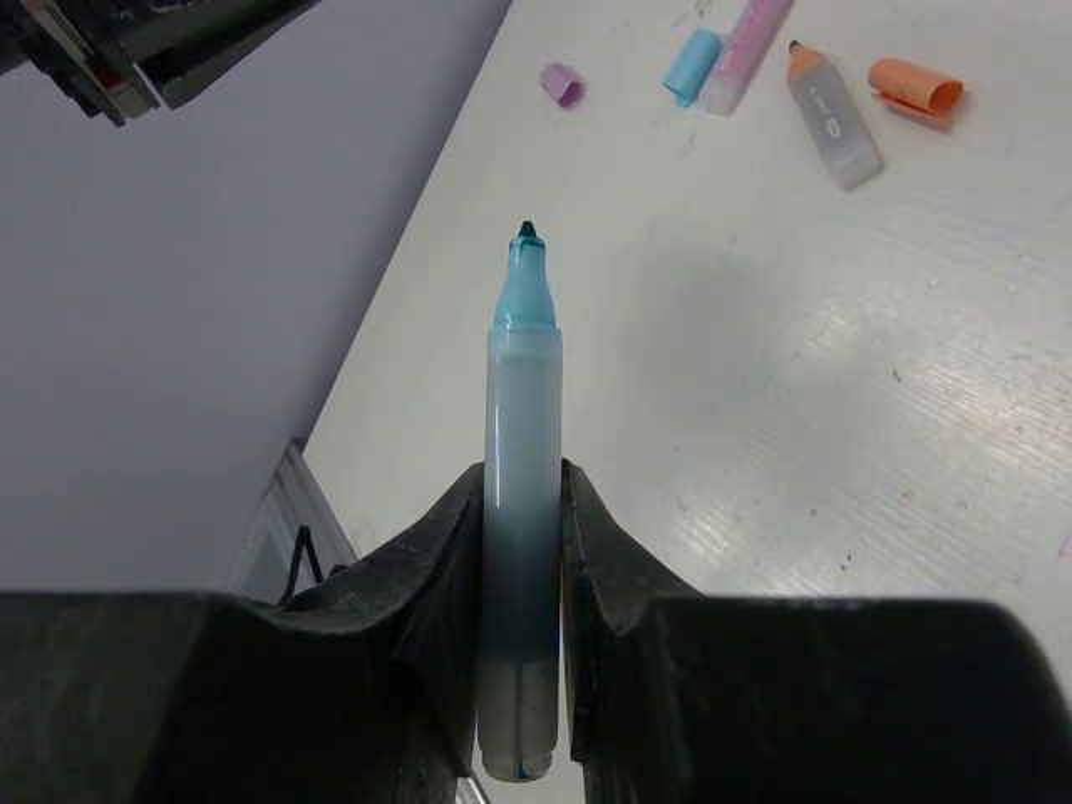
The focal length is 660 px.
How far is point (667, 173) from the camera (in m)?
0.44
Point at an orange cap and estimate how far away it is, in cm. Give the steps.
Position in the image: (910, 87)
Edge pixels: (869, 73), (954, 104)
Span in the image = sqrt((954 - 869)^2 + (104 - 73)^2) = 90 px
True span ≈ 4.3 cm
Distance = focal length * true span / span in the image = 660 * 4.3 / 90 = 31.5 cm
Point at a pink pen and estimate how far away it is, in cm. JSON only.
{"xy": [746, 46], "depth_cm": 39.7}
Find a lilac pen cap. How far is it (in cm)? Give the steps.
Position in the image: (560, 79)
Edge pixels: (546, 67), (579, 100)
Span in the image = sqrt((579 - 546)^2 + (100 - 67)^2) = 47 px
True span ≈ 3.9 cm
Distance = focal length * true span / span in the image = 660 * 3.9 / 47 = 54.8 cm
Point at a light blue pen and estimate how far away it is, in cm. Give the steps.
Position in the image: (523, 436)
Edge pixels: (485, 500), (559, 502)
Span in the image = sqrt((559 - 485)^2 + (502 - 500)^2) = 74 px
True span ≈ 1.4 cm
Distance = focal length * true span / span in the image = 660 * 1.4 / 74 = 12.5 cm
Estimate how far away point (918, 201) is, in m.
0.32
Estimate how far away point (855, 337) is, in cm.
32.5
